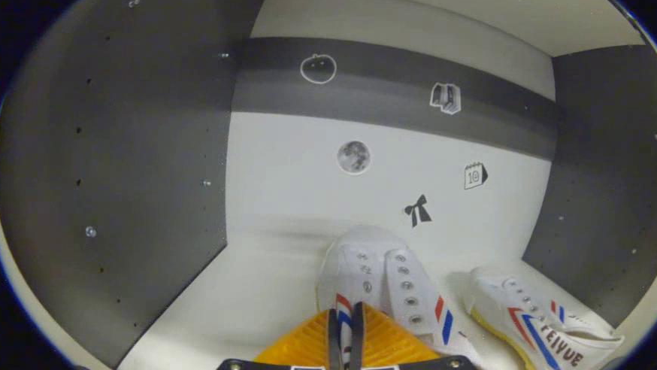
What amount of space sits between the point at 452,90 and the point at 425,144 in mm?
157

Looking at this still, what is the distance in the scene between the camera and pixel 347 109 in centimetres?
44.7

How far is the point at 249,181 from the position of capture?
0.47 meters

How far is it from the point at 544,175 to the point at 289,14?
798 mm

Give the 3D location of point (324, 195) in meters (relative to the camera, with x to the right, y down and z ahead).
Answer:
(-0.009, 0.024, 0.495)

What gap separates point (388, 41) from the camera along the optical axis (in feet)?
1.34

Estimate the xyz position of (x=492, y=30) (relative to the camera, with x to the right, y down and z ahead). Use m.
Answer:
(0.438, -0.482, 0.403)

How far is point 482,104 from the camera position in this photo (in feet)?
1.49

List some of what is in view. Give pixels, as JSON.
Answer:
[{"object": "back wall", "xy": [382, 162]}]

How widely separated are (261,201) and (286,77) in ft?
0.94

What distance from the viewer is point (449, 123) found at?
466mm

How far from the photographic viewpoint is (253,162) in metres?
0.46

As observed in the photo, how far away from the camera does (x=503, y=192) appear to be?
19.39 inches

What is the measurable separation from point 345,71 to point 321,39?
0.09 metres

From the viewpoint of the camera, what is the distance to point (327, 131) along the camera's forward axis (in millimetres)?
457
